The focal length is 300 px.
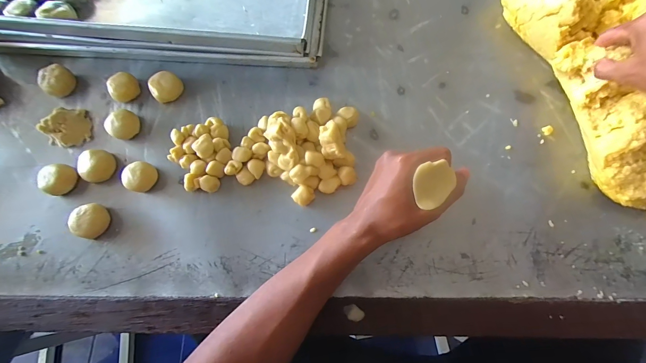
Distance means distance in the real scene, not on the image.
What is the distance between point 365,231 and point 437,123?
18.8 cm

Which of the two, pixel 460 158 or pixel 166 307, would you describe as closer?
pixel 166 307

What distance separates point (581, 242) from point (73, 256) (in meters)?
0.585

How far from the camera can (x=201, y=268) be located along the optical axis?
1.142ft

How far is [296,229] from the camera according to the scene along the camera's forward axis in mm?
358

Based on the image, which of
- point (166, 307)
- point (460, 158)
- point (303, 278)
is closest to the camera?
point (303, 278)

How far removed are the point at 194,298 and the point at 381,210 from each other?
22.6cm

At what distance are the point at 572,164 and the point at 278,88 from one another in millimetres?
375

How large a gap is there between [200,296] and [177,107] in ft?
0.805

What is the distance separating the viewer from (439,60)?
1.339 ft

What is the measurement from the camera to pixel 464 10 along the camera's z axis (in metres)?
0.427

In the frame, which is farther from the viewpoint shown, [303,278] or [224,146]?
[224,146]

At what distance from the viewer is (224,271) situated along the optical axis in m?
0.344

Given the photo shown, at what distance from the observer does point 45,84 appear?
396 millimetres

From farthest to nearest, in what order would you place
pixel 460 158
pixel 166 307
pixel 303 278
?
pixel 460 158
pixel 166 307
pixel 303 278

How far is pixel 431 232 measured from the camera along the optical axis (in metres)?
0.347

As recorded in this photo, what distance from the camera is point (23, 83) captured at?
46.5cm

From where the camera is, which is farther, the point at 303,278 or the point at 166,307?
the point at 166,307

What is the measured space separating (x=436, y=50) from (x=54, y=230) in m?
0.528

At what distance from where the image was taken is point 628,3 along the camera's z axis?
0.339 meters

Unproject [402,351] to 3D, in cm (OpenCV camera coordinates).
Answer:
(11.6, 24.8, 44.2)

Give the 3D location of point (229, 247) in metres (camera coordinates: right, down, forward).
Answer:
(-0.109, 0.077, 0.352)

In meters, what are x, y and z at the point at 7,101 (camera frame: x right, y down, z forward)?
(-0.437, -0.111, 0.420)
